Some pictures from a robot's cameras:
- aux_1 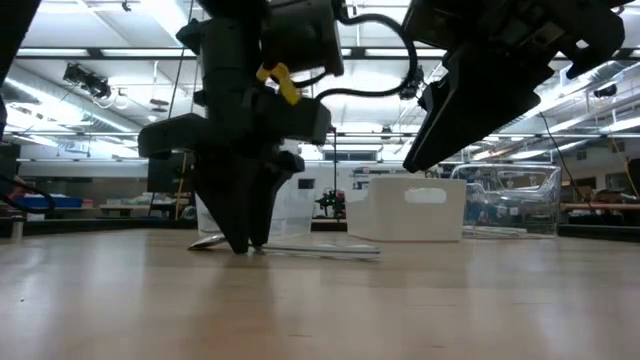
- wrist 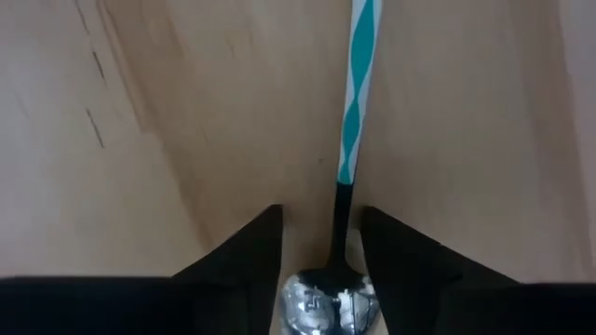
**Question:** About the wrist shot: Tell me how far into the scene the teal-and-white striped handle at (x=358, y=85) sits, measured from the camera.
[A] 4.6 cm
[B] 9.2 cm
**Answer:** B

